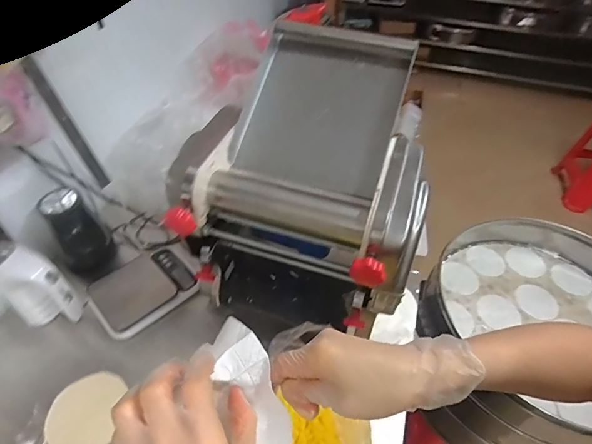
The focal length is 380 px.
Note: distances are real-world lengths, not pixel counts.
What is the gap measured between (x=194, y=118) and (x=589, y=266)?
108.0 cm

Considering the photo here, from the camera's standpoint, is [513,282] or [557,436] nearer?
[557,436]

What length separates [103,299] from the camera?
77.3 cm

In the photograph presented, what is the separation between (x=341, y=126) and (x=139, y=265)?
0.522 m

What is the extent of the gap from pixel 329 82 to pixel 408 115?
1.069 meters

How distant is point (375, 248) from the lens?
499 mm

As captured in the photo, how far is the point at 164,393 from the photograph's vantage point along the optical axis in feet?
0.830

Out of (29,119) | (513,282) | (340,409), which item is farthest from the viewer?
(513,282)

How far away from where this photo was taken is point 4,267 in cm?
64.2

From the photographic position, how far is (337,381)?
29.2cm

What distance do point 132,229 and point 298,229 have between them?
506mm

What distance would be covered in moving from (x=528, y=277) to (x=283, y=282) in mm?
622

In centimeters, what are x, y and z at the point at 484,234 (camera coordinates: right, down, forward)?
(51.8, 3.4, 105.3)

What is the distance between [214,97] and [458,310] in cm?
91.0

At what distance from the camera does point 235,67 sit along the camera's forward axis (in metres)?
1.253

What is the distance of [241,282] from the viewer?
2.675 ft

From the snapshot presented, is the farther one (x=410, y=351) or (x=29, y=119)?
(x=29, y=119)

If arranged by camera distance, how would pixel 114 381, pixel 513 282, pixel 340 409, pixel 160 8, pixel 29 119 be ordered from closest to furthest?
1. pixel 340 409
2. pixel 29 119
3. pixel 114 381
4. pixel 513 282
5. pixel 160 8

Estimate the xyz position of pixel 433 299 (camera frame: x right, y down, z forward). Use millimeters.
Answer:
(296, 168, 828)

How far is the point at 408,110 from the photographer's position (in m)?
1.679

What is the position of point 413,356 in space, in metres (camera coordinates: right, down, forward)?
(0.093, 0.107, 0.305)

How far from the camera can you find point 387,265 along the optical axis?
526 mm

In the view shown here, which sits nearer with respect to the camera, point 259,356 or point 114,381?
point 259,356
